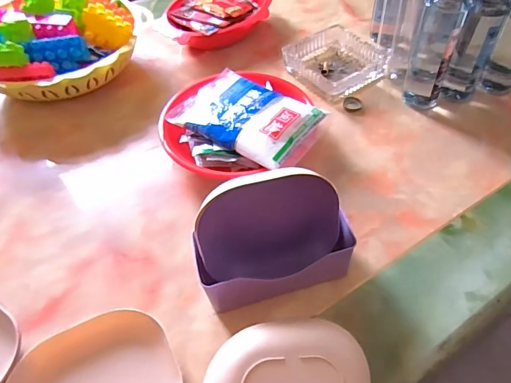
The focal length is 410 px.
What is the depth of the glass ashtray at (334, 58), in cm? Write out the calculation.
Opposite edges: (296, 80), (379, 46)
Physical span ≈ 14.0 cm
Span in pixels = √((379 - 296)² + (80 - 46)²) = 90 px
Depth = focal length × physical span / span in pixels = 410 × 14.0 / 90 = 63.8 cm
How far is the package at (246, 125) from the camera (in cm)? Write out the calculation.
Opposite edges: (197, 92), (310, 146)
Physical span ≈ 15.3 cm
Span in pixels = √((310 - 197)² + (146 - 92)²) = 125 px
Depth = focal length × physical span / span in pixels = 410 × 15.3 / 125 = 50.2 cm
